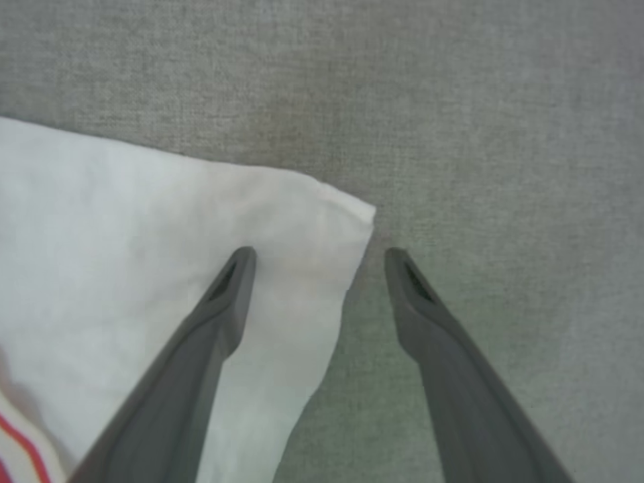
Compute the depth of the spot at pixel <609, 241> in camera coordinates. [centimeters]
Approximately 13.2 centimeters.
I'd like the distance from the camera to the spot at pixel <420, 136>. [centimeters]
Approximately 11.0 centimeters.
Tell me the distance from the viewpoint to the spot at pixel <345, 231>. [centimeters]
Approximately 10.8 centimeters.
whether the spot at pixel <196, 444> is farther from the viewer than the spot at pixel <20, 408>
No.
